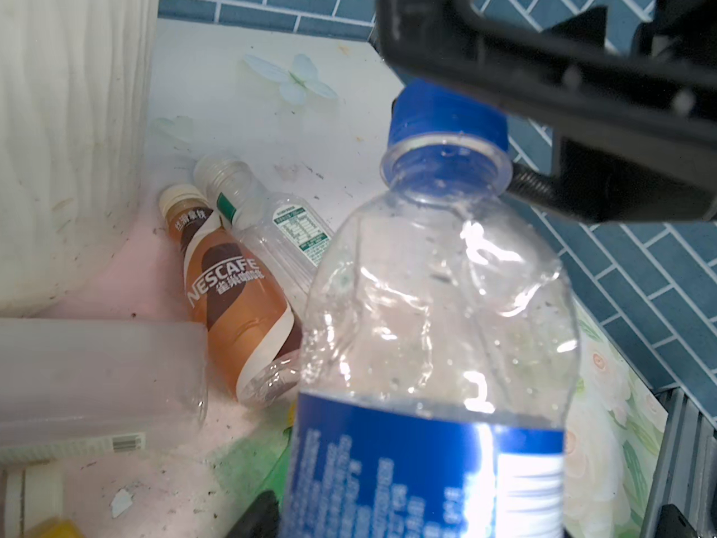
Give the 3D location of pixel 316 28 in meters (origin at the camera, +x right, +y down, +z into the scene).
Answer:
(-0.064, -0.353, 0.621)

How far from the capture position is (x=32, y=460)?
0.185m

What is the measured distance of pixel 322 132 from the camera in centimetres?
46.8

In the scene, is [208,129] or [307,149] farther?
[307,149]

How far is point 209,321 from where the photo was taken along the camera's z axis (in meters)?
0.236

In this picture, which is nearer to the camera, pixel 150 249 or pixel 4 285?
pixel 4 285

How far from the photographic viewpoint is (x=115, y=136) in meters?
0.202

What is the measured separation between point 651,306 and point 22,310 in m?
0.697

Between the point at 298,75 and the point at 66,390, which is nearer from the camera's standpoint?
the point at 66,390

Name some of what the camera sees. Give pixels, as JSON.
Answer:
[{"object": "clear plastic bottle", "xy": [428, 385]}]

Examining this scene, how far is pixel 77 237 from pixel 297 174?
0.222 meters

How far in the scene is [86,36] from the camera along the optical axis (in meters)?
0.154

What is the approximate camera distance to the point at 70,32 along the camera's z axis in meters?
0.149

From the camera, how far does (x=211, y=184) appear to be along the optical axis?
0.990 ft

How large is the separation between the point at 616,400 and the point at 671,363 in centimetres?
17.0

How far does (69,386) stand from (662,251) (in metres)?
0.650

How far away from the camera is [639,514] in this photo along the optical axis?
1.186 feet

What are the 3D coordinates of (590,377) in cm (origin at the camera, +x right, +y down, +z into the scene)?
(29.7, 13.1, 44.7)
